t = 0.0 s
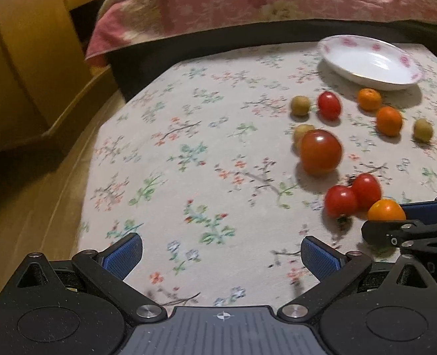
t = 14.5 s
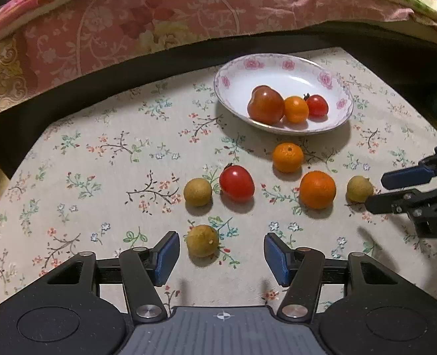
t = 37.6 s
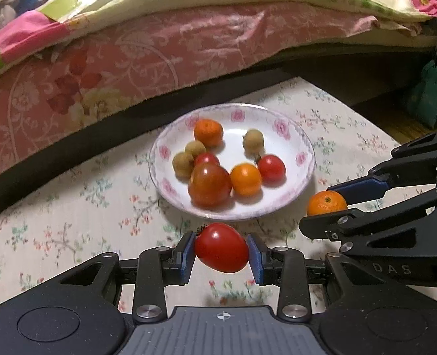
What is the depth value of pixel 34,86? 23.7 cm
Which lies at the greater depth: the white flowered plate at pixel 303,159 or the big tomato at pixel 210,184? the white flowered plate
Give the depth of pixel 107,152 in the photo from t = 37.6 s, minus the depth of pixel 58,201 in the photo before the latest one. 9.3 cm
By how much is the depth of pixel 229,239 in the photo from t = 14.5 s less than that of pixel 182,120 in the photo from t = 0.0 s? 10.1 cm
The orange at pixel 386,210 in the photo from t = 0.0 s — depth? 15.2 cm
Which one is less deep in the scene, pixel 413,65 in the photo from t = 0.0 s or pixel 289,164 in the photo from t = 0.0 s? pixel 289,164 in the photo from t = 0.0 s
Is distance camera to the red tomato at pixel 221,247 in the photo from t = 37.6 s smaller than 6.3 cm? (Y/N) N
